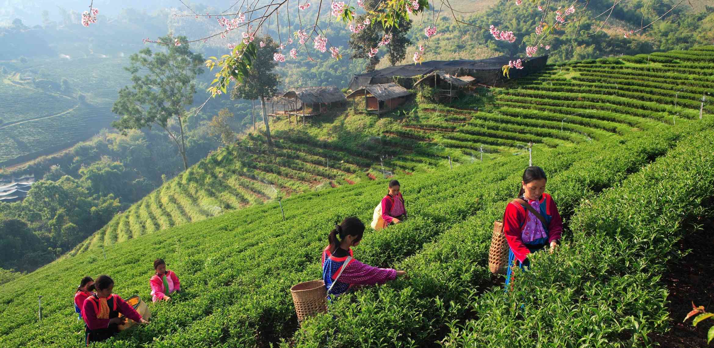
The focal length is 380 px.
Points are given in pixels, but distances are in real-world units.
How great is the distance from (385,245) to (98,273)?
13617mm

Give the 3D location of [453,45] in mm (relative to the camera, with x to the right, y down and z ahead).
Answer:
(18486, -24541, 71750)

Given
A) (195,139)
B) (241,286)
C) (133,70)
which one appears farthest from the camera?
(195,139)

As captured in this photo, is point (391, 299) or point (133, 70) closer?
point (391, 299)

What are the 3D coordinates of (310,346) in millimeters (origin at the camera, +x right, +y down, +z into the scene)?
(-461, 1698, 3701)

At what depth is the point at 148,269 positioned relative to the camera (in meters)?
13.2

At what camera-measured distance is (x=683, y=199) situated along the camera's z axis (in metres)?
4.72

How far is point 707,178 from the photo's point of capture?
5.18m

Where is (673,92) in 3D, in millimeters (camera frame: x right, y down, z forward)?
(20528, -5278, 24406)

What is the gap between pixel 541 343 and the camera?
2902 mm

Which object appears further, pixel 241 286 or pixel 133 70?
pixel 133 70

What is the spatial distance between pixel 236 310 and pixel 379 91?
97.2ft

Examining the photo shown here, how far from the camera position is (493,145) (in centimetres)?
2462

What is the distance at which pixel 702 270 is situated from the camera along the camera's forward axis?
181 inches

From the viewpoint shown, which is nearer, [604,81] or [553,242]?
[553,242]

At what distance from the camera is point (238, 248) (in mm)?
11789

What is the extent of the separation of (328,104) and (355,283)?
36.8 metres

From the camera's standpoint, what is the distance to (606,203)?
5141 millimetres

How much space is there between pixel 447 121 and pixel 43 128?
293 ft

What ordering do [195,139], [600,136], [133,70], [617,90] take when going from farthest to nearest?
[195,139], [133,70], [617,90], [600,136]

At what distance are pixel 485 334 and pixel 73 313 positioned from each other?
10.7 metres

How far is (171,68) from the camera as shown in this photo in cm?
4506

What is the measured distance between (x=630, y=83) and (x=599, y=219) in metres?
29.2
